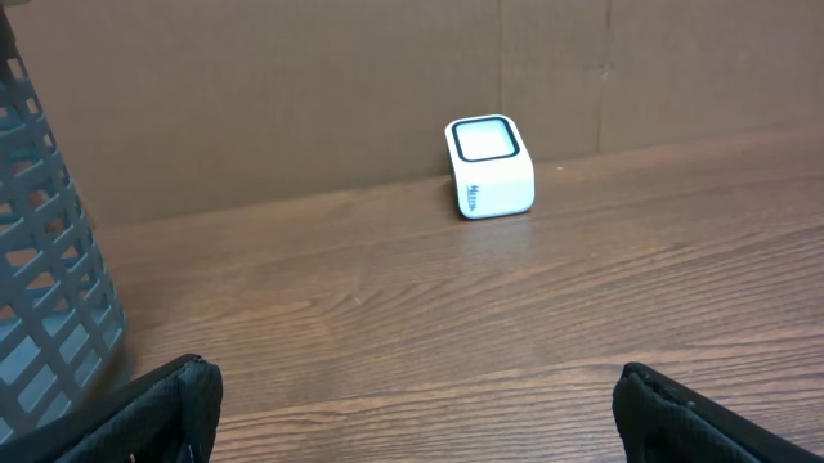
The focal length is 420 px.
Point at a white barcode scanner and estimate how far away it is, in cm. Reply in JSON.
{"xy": [493, 172], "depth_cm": 47.0}
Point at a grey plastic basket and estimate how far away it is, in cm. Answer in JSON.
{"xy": [61, 310], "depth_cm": 26.3}
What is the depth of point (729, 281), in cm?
34.4
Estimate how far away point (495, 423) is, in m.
0.27
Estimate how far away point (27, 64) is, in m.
0.54
